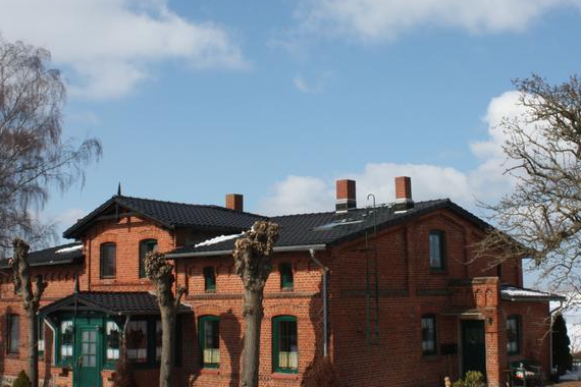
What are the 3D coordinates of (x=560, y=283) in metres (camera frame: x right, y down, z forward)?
(6.14, 2.06, 17.63)

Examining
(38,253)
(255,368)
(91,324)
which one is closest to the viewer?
(255,368)

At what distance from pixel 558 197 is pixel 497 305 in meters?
9.53

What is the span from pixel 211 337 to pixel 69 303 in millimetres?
4936

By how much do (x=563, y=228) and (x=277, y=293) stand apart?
9.32 metres

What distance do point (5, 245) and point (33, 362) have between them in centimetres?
519

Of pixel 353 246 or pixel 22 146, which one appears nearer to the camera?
pixel 353 246

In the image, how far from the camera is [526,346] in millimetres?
28258

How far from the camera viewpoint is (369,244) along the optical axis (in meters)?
24.3

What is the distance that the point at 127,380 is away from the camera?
24.6 m

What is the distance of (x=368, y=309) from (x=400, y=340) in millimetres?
2124

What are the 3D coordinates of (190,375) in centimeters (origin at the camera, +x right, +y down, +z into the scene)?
(-320, 582, 2528)

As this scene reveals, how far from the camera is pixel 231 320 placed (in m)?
24.5

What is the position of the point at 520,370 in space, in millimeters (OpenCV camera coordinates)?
(7769, 5973, 26296)

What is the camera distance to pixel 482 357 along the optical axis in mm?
26838

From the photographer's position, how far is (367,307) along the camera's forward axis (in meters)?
23.7

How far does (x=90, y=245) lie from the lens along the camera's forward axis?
3029cm

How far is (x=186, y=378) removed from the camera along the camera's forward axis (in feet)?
83.4

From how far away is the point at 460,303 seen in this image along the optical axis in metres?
27.3

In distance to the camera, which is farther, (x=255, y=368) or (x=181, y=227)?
(x=181, y=227)

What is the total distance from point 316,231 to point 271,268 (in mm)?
2335

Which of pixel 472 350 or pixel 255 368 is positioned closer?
pixel 255 368

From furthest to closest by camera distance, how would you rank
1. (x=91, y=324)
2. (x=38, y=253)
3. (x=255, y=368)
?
(x=38, y=253) → (x=91, y=324) → (x=255, y=368)
